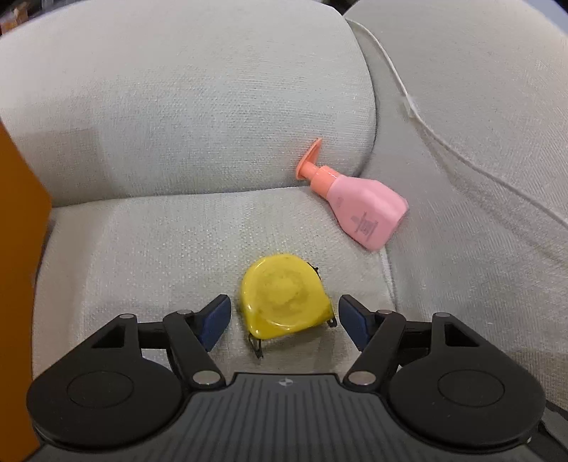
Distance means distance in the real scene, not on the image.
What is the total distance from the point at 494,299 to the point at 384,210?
0.105 m

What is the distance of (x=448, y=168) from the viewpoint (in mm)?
171

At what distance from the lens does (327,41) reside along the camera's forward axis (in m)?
0.220

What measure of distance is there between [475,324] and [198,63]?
29.3 cm

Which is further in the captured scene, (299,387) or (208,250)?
(208,250)

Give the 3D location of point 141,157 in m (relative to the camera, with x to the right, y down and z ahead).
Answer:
(-0.116, -0.065, 0.181)

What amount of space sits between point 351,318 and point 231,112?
17.4 cm

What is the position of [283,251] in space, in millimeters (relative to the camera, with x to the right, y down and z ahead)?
(-3, 9, 192)

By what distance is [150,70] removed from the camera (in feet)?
0.529

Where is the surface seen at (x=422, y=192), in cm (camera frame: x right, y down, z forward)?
(11.0, -3.8, 19.3)

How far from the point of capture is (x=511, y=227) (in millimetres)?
129

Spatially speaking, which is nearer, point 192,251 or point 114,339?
point 114,339

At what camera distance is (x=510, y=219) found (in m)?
0.129

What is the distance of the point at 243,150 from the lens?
206 mm

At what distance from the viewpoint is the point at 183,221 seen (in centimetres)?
18.4

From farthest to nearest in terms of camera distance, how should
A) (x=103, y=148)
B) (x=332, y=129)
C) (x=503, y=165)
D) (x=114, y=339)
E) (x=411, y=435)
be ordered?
1. (x=332, y=129)
2. (x=103, y=148)
3. (x=503, y=165)
4. (x=114, y=339)
5. (x=411, y=435)

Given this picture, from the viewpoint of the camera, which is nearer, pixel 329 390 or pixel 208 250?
pixel 329 390

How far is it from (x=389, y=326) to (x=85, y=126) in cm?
24.1

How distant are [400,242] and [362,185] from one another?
60 mm

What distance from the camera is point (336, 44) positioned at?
0.732 ft

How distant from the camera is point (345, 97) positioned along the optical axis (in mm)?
224

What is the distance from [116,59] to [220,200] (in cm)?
16.0

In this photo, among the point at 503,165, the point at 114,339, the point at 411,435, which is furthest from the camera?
the point at 503,165
